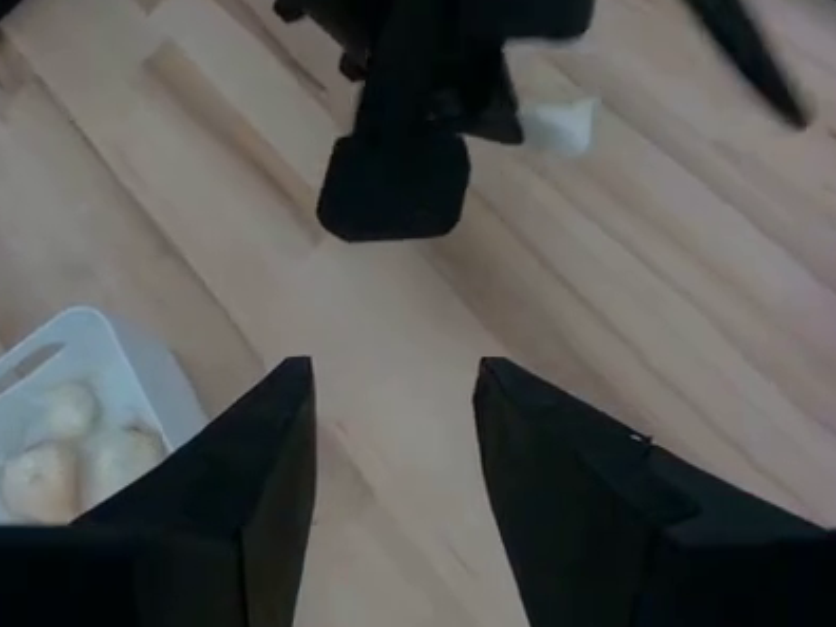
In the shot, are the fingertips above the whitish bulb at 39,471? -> yes
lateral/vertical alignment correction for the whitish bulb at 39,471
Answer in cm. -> 18.5 cm to the left, then 19.4 cm down
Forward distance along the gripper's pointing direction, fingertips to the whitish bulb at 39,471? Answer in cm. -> 23.4 cm
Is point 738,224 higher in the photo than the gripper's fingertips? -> yes
